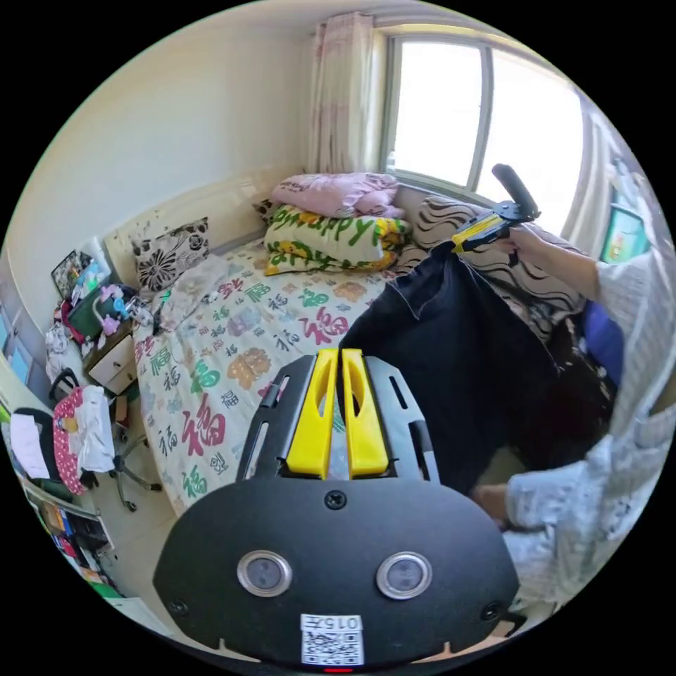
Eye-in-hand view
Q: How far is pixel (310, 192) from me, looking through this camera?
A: Approximately 37.3 inches
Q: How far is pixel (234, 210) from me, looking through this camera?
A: Approximately 47.9 inches
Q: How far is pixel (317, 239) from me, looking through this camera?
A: Approximately 39.6 inches
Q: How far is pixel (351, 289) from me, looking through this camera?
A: Approximately 39.8 inches
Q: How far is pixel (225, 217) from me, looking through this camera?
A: Approximately 47.1 inches
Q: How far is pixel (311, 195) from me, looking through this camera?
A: Approximately 37.4 inches
